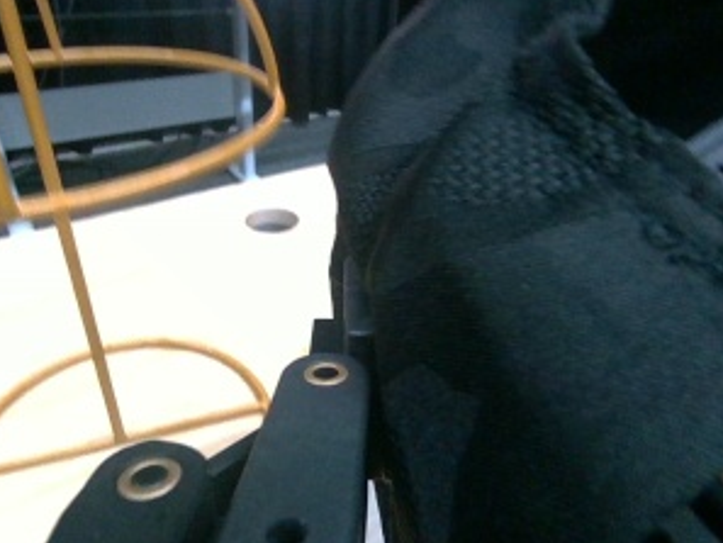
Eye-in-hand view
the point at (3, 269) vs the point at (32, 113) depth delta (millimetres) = 224
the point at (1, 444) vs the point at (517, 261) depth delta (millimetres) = 199
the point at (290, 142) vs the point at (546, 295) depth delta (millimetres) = 2227
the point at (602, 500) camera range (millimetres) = 55
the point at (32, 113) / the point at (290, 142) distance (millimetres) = 2192
